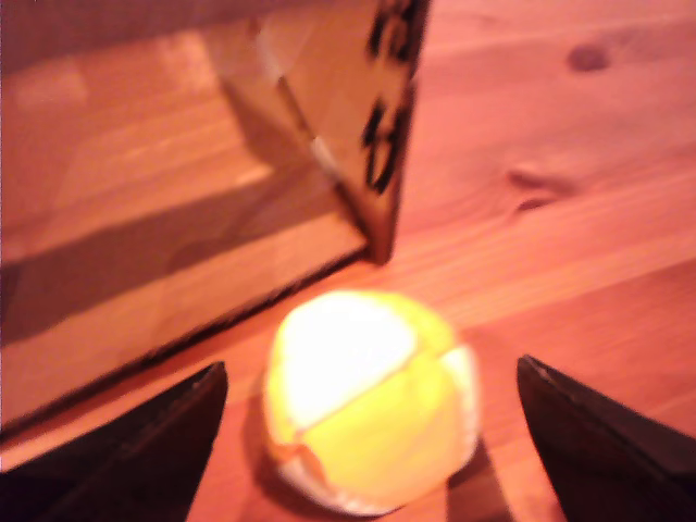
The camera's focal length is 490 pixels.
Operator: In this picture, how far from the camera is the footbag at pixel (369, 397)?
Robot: It's about 4.2 inches away.
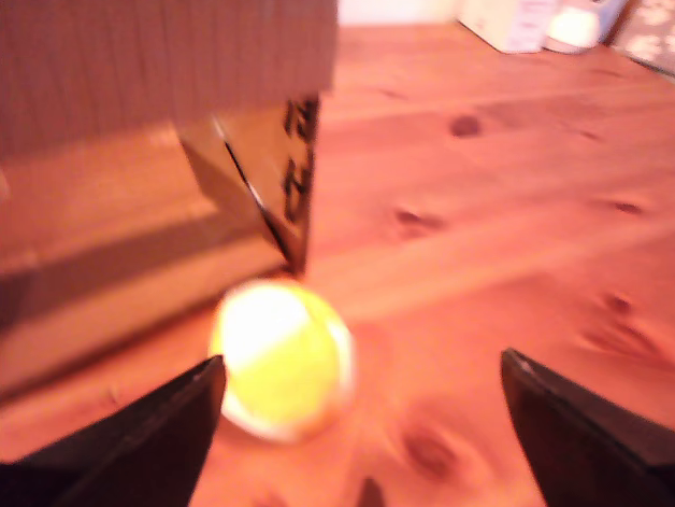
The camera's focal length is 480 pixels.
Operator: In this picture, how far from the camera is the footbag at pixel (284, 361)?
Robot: It's about 7.0 inches away.
